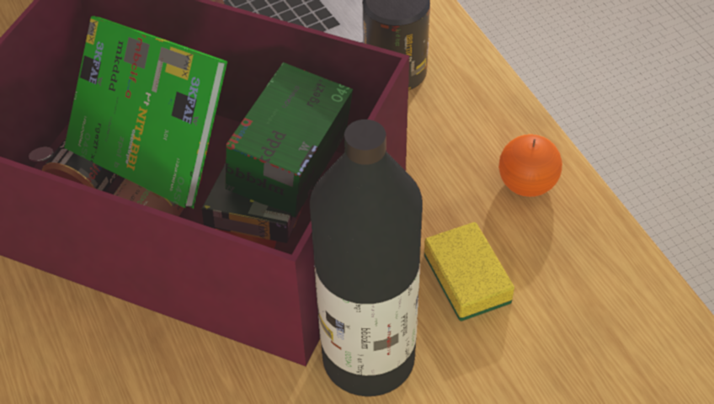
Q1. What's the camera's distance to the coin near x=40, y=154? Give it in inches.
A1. 44.0 inches.

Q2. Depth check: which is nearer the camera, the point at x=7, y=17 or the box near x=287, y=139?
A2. The closer one is the box near x=287, y=139.

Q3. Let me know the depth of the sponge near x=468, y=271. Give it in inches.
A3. The sponge near x=468, y=271 sits about 41.5 inches away.

